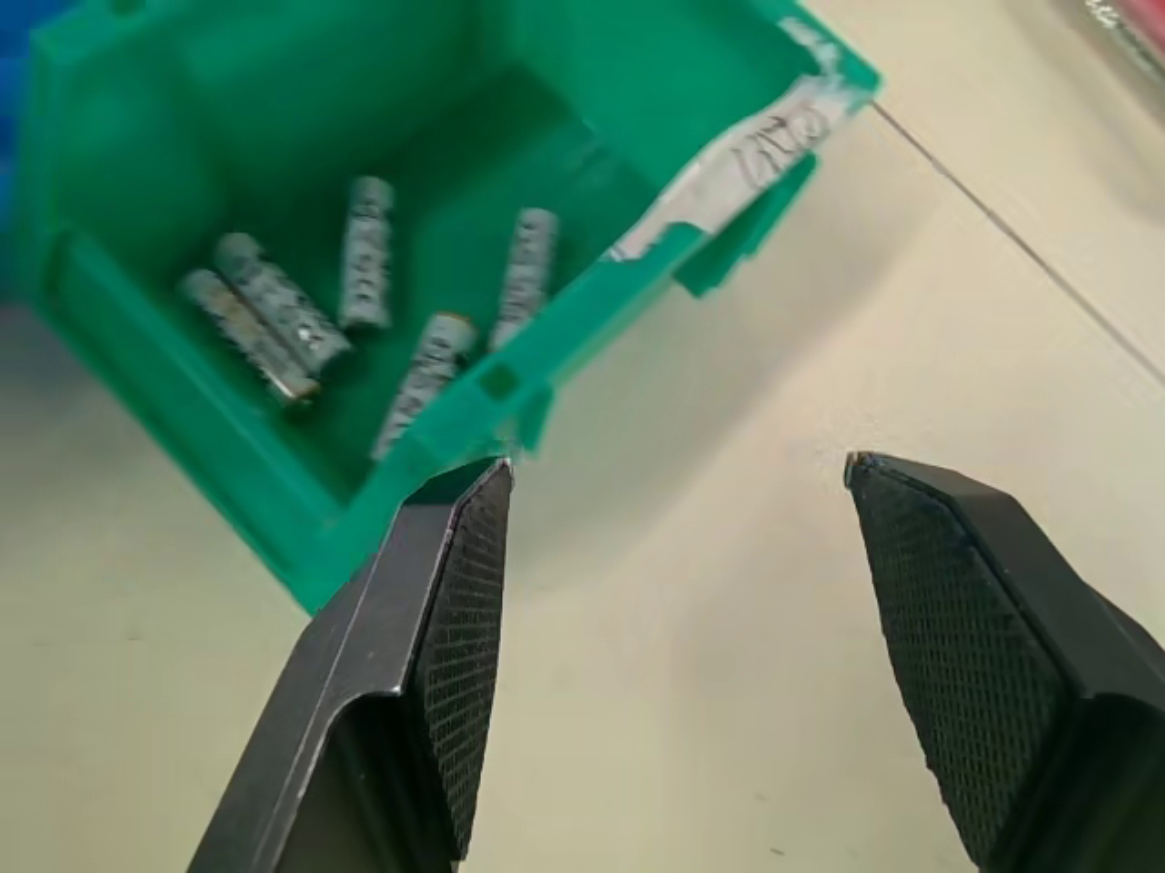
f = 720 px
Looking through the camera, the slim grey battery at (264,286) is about 20 centimetres away.
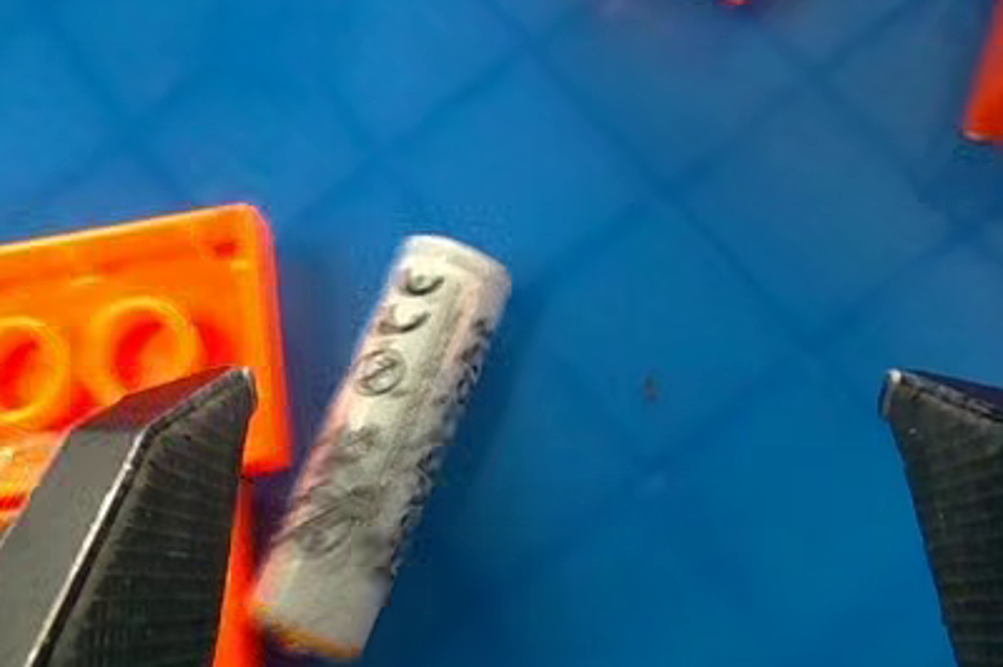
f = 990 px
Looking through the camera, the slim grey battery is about 11 centimetres away.
